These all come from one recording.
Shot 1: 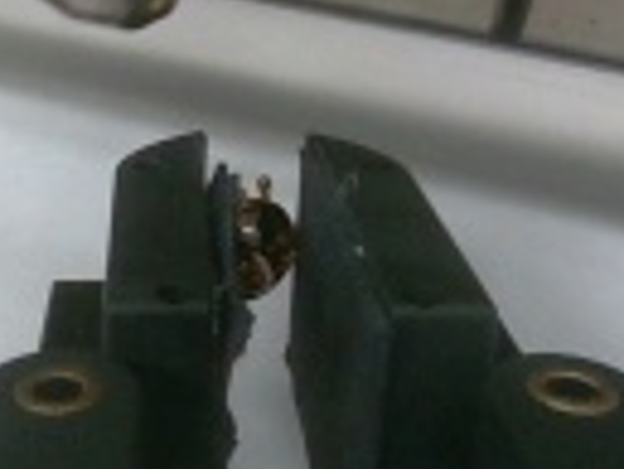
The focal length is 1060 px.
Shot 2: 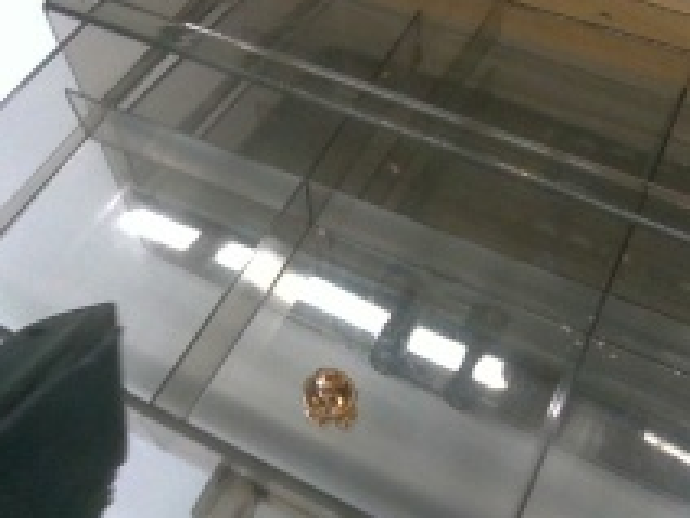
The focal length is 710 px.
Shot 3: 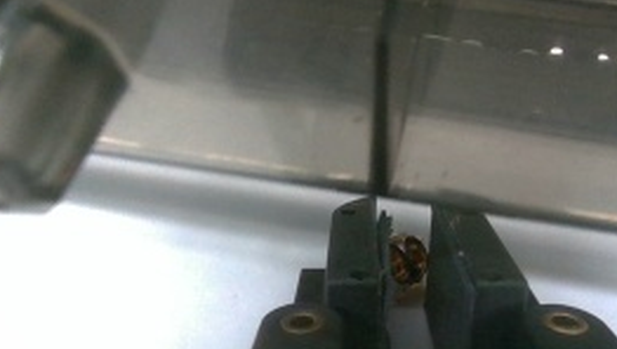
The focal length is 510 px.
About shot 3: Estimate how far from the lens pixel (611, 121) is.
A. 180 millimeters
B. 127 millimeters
B.
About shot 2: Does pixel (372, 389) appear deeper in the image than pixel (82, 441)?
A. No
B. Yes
B.
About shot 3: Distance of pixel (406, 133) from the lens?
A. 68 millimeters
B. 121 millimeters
B.
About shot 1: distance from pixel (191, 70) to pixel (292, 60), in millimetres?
15 millimeters.
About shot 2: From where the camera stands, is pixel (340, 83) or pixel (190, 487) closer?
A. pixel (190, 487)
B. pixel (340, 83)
B.
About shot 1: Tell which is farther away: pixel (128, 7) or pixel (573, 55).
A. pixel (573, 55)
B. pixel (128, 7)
A.
